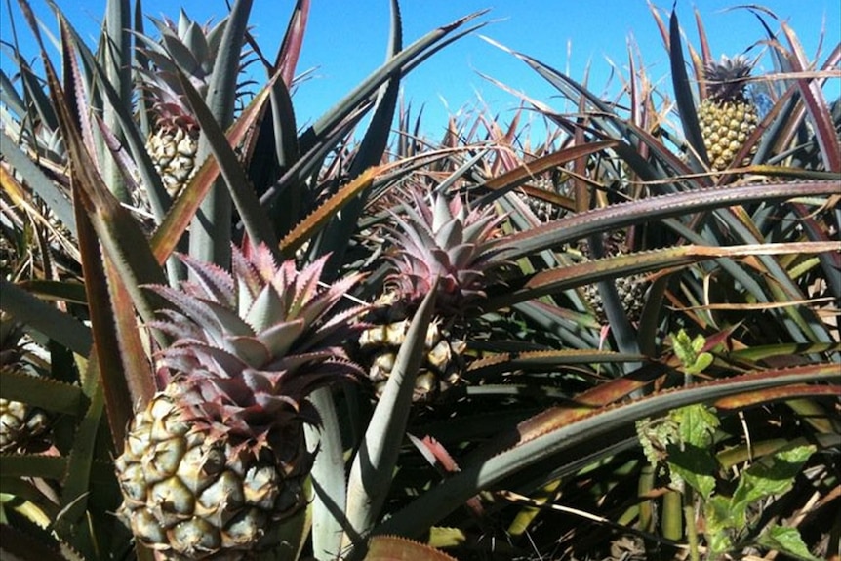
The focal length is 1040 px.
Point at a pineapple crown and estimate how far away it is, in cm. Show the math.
Position in the image: (256, 337)
Edges: (158, 354), (361, 309)
Size in pixels = sqrt((361 - 158)^2 + (354 - 309)^2) = 208 px
Real size ≈ 15.2 cm
Distance from the camera = focal length * real size / size in pixels = 1040 * 15.2 / 208 = 76.0 cm
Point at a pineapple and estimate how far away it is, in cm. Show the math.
Position in the image: (414, 275)
Edges: (379, 392), (459, 197)
Size in pixels = sqrt((459 - 379)^2 + (392 - 197)^2) = 211 px
Real size ≈ 19.8 cm
Distance from the camera = focal length * real size / size in pixels = 1040 * 19.8 / 211 = 97.6 cm
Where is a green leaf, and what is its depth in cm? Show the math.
Position in the image: (387, 427)
Edges: (346, 544), (436, 279)
Size in pixels = sqrt((436 - 346)^2 + (544 - 279)^2) = 280 px
Real size ≈ 23.5 cm
Distance from the camera = focal length * real size / size in pixels = 1040 * 23.5 / 280 = 87.3 cm
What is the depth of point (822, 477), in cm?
117.7
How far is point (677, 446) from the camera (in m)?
0.89
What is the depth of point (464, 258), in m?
0.97
